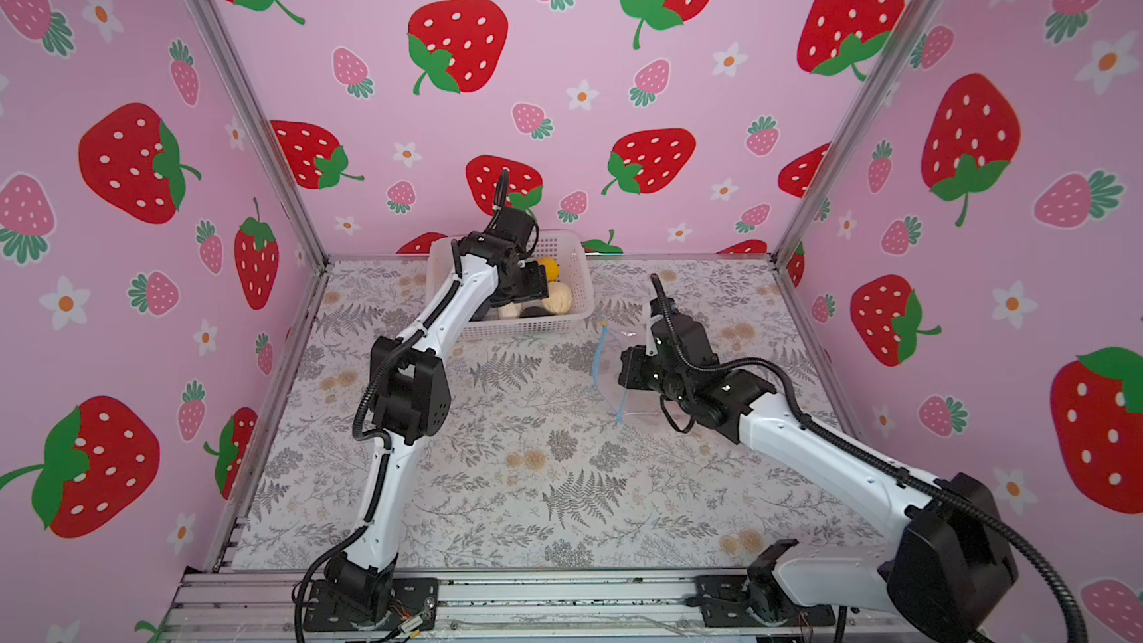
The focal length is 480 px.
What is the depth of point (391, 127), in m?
1.015
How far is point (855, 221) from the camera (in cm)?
101.3
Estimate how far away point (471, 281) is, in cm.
68.2
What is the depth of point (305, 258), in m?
1.229
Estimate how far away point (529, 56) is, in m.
0.905
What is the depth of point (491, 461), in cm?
90.6
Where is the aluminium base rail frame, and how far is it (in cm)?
(220, 620), 74.4 cm
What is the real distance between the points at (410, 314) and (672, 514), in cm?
68.7
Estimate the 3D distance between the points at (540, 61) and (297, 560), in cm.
97.3
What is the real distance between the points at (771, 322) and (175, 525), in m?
1.216
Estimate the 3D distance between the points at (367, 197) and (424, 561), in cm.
78.1
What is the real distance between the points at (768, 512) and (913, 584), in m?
0.441
